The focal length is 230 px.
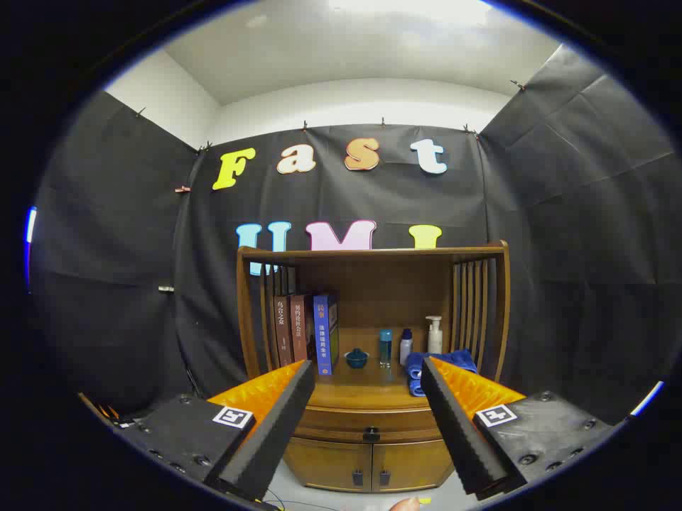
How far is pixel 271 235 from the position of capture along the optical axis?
111.7cm

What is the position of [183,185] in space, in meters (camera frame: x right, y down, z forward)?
(-1.083, -0.548, 1.244)

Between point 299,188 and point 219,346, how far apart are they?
42.09 inches

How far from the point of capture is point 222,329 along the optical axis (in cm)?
108.3

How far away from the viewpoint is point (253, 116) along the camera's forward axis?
143.5 cm

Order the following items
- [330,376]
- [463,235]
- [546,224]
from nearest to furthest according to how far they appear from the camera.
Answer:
[330,376] → [546,224] → [463,235]

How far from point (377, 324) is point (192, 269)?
3.584ft

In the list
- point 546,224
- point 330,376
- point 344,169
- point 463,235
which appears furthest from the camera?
point 344,169

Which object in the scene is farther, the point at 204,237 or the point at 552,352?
the point at 204,237

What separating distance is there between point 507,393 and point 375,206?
3.500 feet

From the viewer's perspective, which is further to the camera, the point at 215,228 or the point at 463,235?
the point at 215,228

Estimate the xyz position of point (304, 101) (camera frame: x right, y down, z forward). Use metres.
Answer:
(-0.326, -1.358, 1.391)

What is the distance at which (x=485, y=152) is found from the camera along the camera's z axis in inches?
41.29

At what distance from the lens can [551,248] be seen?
655 mm

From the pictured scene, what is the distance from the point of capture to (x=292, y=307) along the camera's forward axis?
1.855ft

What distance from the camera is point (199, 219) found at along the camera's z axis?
3.926ft

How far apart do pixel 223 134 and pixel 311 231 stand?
132.9 cm

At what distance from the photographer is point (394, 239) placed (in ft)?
3.361

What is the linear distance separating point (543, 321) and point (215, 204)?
1797 millimetres

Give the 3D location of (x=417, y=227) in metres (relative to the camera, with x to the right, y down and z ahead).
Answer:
(0.346, -0.150, 1.017)

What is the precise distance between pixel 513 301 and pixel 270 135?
1768 millimetres

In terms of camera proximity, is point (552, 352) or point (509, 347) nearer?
point (552, 352)

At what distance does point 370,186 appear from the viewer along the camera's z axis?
3.621 feet
